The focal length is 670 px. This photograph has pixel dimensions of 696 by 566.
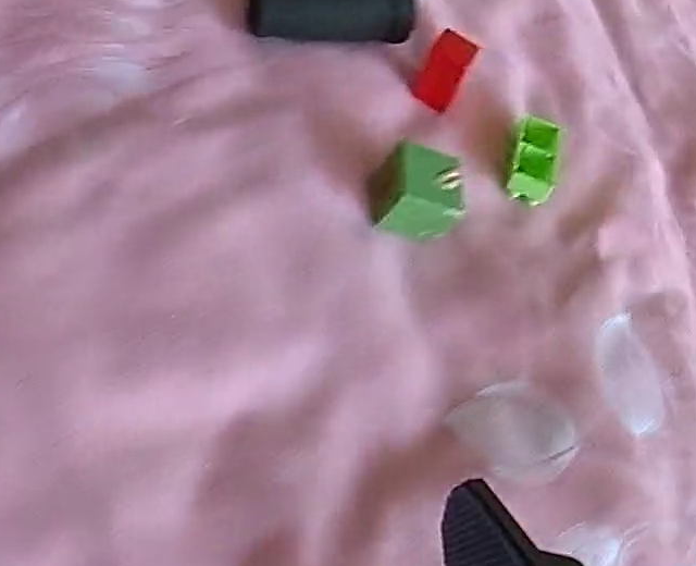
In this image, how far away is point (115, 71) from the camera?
0.277 m

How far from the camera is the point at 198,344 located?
9.08 inches

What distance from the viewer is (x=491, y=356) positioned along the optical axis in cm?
27.4

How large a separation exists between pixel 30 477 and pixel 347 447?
4.32 inches

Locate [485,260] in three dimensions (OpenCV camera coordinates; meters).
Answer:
(0.063, -0.010, 0.301)

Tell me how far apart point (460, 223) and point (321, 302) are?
3.41 inches

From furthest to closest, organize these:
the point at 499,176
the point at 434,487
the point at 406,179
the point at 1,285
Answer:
the point at 499,176, the point at 406,179, the point at 434,487, the point at 1,285

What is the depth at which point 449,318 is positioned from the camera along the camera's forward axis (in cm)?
27.8

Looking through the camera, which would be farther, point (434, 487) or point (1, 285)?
point (434, 487)

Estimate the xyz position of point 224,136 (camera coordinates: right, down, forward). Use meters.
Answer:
(-0.051, -0.063, 0.279)

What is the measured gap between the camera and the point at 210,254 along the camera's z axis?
24.9 centimetres

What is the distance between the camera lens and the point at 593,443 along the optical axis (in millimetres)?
266

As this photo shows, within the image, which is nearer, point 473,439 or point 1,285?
point 1,285

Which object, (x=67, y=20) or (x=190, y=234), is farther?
(x=67, y=20)

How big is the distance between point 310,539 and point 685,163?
1.128 ft

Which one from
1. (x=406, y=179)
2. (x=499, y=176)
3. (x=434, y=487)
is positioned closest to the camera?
(x=434, y=487)

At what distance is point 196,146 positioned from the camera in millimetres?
271

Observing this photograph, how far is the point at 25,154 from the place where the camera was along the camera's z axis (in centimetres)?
23.9

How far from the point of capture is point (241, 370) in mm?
233

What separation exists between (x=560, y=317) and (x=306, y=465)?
14.1 cm

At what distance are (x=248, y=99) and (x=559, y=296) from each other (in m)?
0.169

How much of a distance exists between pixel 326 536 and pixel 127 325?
0.100 meters

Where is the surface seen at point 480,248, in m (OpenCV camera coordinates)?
(0.061, -0.016, 0.303)
